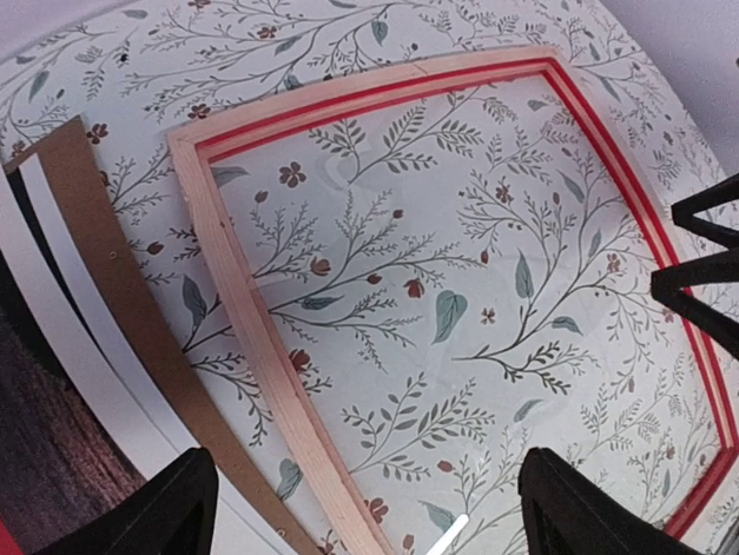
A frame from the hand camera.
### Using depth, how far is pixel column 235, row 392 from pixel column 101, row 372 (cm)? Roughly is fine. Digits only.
8

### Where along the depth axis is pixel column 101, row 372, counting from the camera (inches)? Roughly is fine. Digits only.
7

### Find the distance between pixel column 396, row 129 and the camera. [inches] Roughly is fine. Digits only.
10

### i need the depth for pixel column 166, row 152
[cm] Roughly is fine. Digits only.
22

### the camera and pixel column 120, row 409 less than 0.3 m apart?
yes

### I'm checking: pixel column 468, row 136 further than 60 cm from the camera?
no

